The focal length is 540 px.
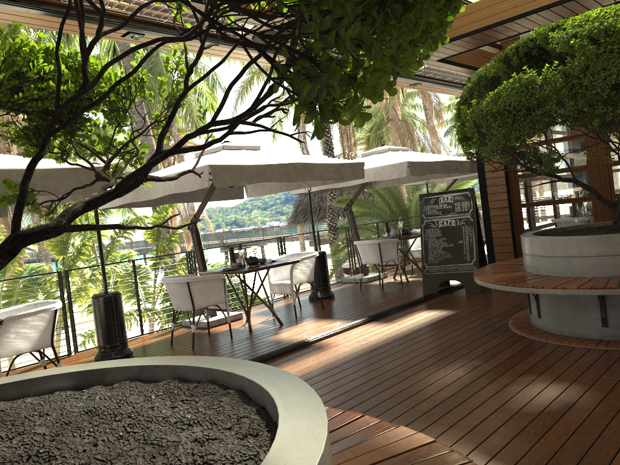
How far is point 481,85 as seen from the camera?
4.66m

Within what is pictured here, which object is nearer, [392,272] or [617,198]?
[617,198]

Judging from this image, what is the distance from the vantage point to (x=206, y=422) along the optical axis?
1.30 meters

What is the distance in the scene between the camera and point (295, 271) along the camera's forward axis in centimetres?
693

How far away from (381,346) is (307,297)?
356 cm

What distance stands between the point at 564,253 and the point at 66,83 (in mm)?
3909

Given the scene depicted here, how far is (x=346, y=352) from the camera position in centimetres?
492

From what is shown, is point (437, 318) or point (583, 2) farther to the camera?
point (437, 318)

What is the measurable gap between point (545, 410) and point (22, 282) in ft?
35.8

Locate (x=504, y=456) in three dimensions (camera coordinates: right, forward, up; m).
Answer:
(0.95, 2.62, -1.14)

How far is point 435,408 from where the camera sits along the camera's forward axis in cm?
332

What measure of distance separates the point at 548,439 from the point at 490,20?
4264mm

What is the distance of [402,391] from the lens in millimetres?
3706

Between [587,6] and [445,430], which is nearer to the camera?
[445,430]

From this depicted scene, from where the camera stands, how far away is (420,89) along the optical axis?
320 inches

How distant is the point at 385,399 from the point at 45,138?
9.44 ft

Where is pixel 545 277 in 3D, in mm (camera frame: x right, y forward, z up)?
(1985, 4531, -467)

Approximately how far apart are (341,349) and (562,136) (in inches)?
196

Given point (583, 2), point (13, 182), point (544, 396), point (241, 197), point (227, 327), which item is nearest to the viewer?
point (13, 182)

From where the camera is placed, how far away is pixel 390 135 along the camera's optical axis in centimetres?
1951

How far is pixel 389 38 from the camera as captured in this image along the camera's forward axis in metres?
0.76

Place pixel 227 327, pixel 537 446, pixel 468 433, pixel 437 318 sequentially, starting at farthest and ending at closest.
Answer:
1. pixel 227 327
2. pixel 437 318
3. pixel 468 433
4. pixel 537 446

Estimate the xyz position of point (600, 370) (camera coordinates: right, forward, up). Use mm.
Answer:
(1979, 3651, -1007)
